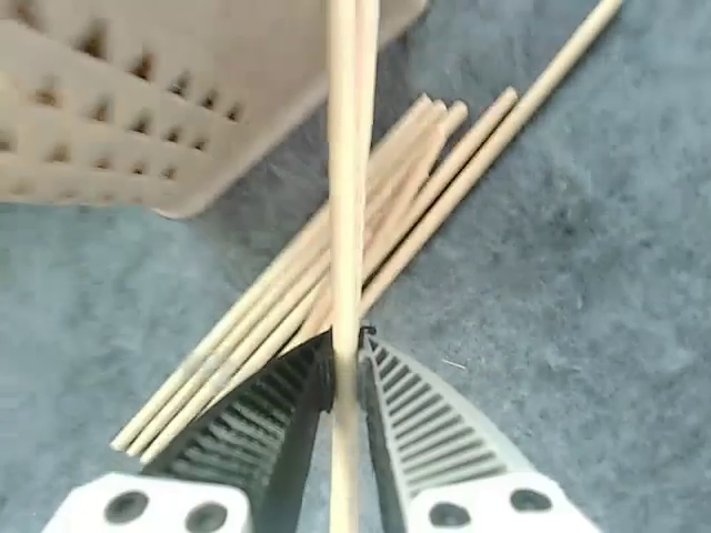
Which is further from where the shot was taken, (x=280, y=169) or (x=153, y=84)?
(x=280, y=169)

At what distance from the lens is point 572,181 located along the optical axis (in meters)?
0.172

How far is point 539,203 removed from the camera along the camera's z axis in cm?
17.5

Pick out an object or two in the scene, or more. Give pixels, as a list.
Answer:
- single chopstick [346, 167]

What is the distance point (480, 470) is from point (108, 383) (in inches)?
7.52

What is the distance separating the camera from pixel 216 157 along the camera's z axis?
179mm

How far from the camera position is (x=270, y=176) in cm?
19.7

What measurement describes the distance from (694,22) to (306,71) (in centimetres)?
12.6

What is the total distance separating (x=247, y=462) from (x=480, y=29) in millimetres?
158

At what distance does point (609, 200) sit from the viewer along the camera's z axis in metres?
0.170

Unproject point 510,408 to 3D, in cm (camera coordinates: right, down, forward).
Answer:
(5.6, 5.2, 18.3)

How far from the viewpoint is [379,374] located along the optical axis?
0.376ft

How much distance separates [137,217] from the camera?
8.39 inches

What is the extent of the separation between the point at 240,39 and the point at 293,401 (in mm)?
92

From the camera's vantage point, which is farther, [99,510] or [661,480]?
[661,480]

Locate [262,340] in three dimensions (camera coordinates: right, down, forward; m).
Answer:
(-0.037, 0.030, 0.203)

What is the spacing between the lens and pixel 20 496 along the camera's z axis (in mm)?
239

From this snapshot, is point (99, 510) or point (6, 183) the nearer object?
point (99, 510)
